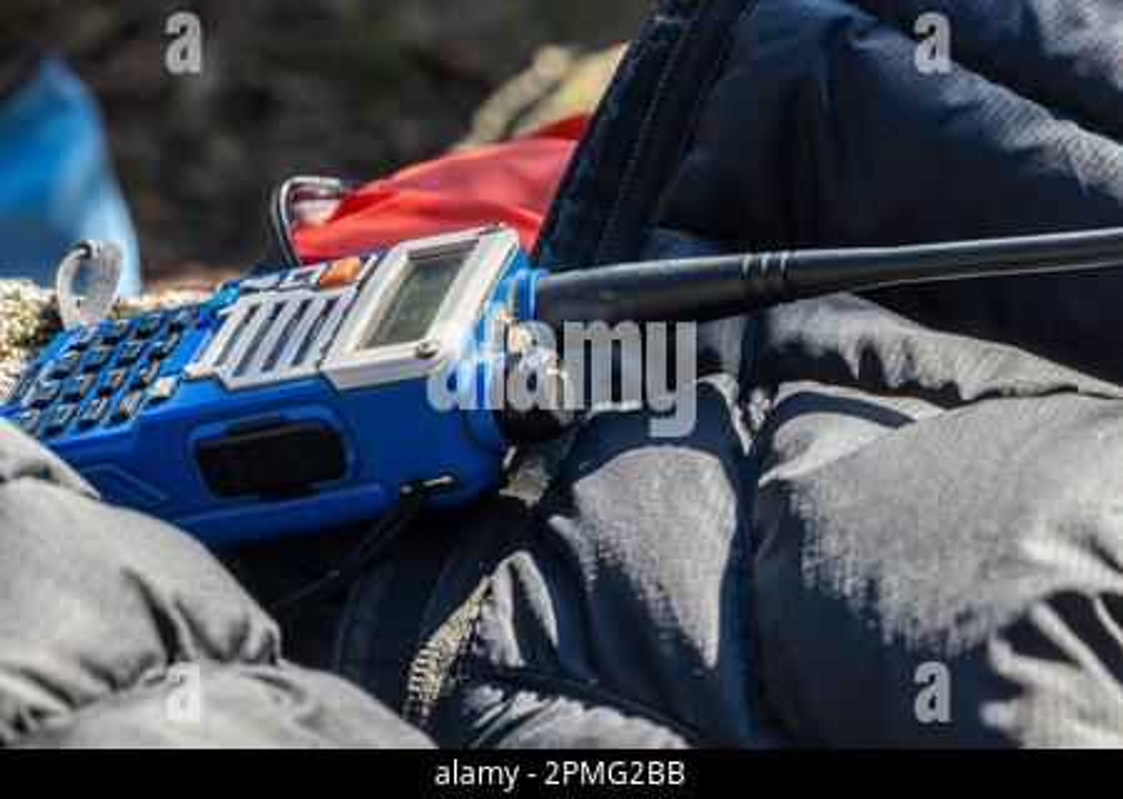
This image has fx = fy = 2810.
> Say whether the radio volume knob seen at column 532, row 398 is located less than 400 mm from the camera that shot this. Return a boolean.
False
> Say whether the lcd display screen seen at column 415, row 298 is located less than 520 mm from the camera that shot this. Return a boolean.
False
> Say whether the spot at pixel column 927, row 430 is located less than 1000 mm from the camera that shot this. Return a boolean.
True
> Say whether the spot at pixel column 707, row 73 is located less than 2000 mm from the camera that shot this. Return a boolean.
True
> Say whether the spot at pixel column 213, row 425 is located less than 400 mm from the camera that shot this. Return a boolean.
False
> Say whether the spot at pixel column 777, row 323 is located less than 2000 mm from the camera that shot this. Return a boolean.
True
